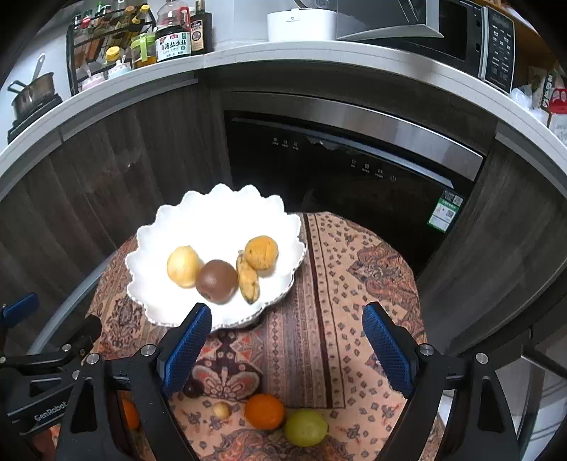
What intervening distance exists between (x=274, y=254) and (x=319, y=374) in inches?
7.12

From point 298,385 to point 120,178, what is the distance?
0.53 metres

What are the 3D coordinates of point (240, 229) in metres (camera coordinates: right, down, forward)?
(-0.085, -0.025, 0.393)

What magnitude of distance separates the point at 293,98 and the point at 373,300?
401 millimetres

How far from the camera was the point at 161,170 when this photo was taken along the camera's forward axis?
469 mm

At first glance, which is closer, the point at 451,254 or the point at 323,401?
the point at 323,401

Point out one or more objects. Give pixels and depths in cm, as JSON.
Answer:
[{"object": "yellow fruit", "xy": [183, 266], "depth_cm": 29.3}, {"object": "dark round fruit", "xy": [193, 388], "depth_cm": 20.9}, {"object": "small tan fruit", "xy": [222, 410], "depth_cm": 19.3}, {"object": "black dishwasher", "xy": [354, 177], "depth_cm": 41.4}, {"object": "small table", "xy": [354, 269], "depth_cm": 35.6}, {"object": "white scalloped plate", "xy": [220, 209], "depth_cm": 40.2}]

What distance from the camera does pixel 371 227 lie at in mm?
469

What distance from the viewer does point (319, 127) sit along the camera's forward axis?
1.281ft

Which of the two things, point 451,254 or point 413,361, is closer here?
point 413,361

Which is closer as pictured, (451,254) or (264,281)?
(264,281)

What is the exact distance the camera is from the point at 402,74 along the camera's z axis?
211 mm

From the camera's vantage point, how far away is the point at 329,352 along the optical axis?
0.868ft

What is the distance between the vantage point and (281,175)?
0.53 m

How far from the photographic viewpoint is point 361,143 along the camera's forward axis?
0.37 meters

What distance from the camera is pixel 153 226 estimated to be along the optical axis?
344 mm

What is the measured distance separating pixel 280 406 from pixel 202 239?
0.31 meters

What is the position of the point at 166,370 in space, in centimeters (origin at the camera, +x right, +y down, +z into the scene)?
(-4.4, 4.6, 6.2)
